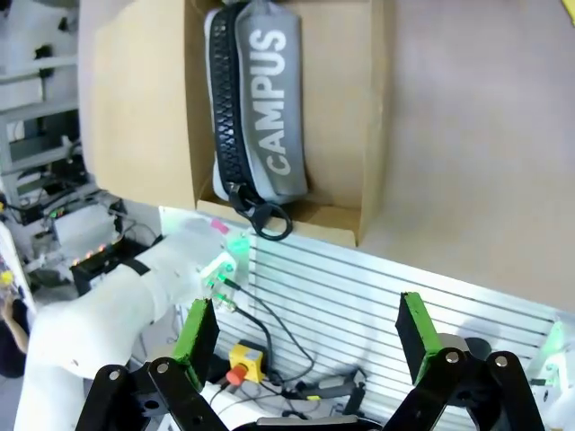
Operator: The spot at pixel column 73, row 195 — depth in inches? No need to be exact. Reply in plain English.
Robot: Along the camera's viewing axis, the spot at pixel column 73, row 195 is 73 in out.
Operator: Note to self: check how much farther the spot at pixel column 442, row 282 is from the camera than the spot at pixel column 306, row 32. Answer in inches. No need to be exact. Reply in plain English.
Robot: In this image, the spot at pixel column 442, row 282 is behind the spot at pixel column 306, row 32 by roughly 7 in.
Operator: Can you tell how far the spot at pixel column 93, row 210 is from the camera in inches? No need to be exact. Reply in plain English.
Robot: The picture puts the spot at pixel column 93, row 210 at a depth of 78 in.
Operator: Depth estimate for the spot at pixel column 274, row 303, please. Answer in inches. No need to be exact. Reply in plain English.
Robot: From where the picture was taken, the spot at pixel column 274, row 303 is about 26 in away.
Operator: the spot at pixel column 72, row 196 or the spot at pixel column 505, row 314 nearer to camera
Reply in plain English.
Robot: Of the spot at pixel column 72, row 196 and the spot at pixel column 505, row 314, nearest the camera position is the spot at pixel column 505, row 314.
